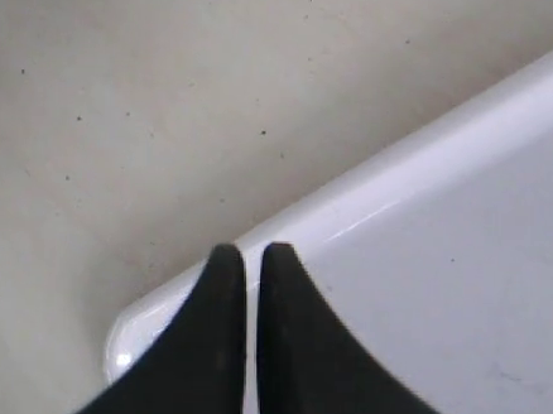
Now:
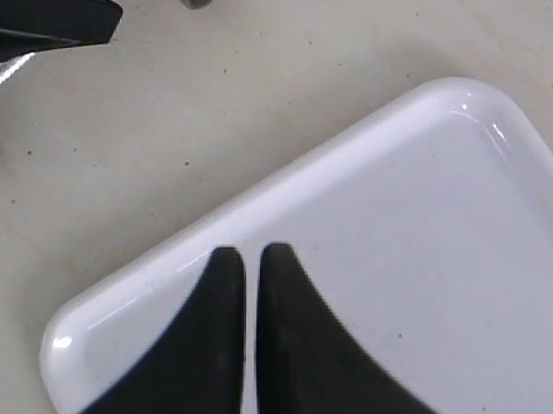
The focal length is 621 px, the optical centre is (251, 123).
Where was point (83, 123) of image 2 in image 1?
[134, 78]
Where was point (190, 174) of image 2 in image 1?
[268, 147]
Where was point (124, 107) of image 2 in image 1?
[180, 56]
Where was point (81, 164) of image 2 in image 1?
[135, 132]
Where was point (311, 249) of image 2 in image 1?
[445, 262]
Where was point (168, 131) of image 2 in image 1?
[237, 88]
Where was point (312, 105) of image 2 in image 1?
[444, 42]
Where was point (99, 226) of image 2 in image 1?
[161, 212]
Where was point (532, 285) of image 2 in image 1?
out of view
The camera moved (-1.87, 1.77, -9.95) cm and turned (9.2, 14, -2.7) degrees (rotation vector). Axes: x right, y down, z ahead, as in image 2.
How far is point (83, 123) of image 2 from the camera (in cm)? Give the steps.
In image 1: (134, 78)
Lens distortion: small
Corrected for the turn = (134, 78) rotated by (-9.2, -14, 2.7) degrees = (-35, 169)
Shift in x = -35 - 83 = -118 px
Pixels from centre = -35 - 251 = -286 px
Depth = (focal length * move right - pixels from centre * move ahead) / shift = (621 * (-1.87) - (-286) * (-9.95)) / (-118) = (-1161.27 - 2845.7) / (-118) = -4006.97 / (-118) = 34.0 cm
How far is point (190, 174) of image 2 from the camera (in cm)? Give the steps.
In image 1: (268, 147)
Lens distortion: small
Corrected for the turn = (268, 147) rotated by (-9.2, -14, 2.7) degrees = (109, 248)
Shift in x = 109 - 190 = -81 px
Pixels from centre = 109 - 251 = -142 px
Depth = (focal length * move right - pixels from centre * move ahead) / shift = (621 * (-1.87) - (-142) * (-9.95)) / (-81) = (-1161.27 - 1412.9) / (-81) = -2574.17 / (-81) = 31.8 cm
